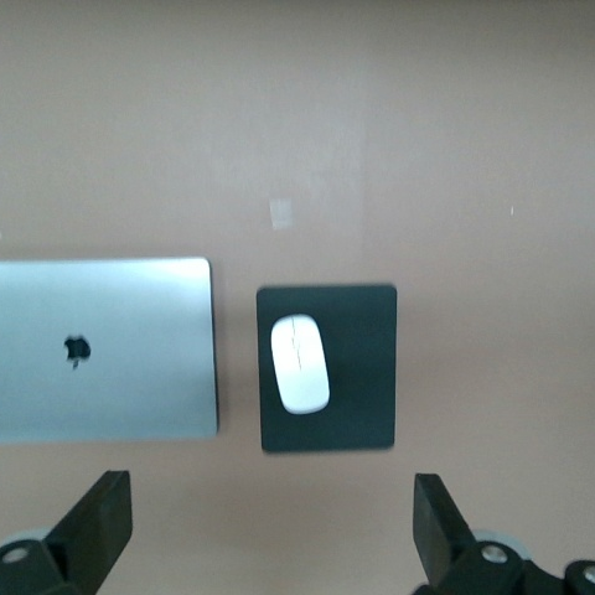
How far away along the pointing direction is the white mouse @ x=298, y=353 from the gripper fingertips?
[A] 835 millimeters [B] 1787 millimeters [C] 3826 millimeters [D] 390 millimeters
D
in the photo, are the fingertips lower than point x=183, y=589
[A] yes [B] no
B
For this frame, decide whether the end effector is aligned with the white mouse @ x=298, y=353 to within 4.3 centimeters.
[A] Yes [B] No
A
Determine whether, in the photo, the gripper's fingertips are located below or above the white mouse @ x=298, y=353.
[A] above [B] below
B
